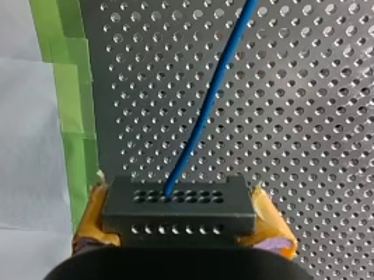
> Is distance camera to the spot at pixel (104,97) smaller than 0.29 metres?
no
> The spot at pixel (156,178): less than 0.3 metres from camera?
no
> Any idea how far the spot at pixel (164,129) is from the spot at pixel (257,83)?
roughly 0.112 metres
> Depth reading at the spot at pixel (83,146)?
roughly 0.481 metres
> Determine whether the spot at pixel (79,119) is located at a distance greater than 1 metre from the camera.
no
